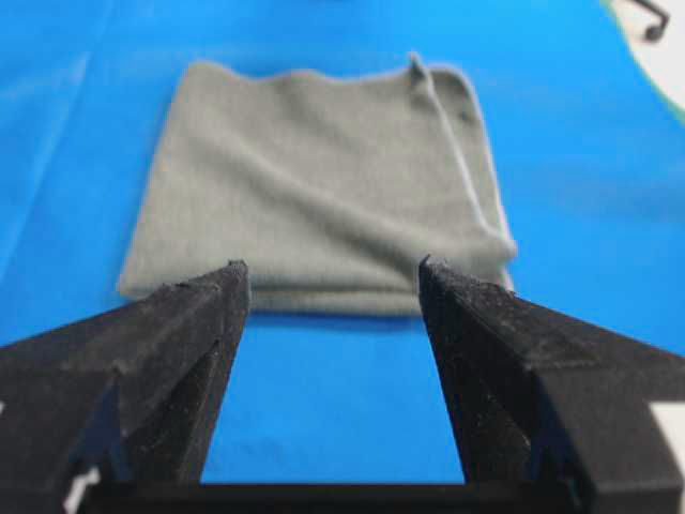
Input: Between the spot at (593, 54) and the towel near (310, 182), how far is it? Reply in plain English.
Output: The estimated distance from the spot at (593, 54) to the towel near (310, 182) is 0.328 m.
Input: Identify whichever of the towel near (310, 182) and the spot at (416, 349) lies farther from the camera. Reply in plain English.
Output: When the towel near (310, 182) and the spot at (416, 349) are compared by camera distance, the farther is the towel near (310, 182).
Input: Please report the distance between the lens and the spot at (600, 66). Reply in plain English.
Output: The distance between the lens and the spot at (600, 66) is 0.614 m.
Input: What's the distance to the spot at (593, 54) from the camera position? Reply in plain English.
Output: The spot at (593, 54) lies at roughly 0.629 m from the camera.
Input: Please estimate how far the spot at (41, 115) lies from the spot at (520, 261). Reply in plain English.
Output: The direct distance between the spot at (41, 115) and the spot at (520, 261) works out to 0.382 m.
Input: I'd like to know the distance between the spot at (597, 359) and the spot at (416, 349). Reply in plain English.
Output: The Euclidean distance from the spot at (597, 359) to the spot at (416, 349) measures 0.317 m.
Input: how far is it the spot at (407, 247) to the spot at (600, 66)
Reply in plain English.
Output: The straight-line distance between the spot at (407, 247) and the spot at (600, 66) is 0.316 m.
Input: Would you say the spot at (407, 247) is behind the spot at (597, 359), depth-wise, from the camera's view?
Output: Yep
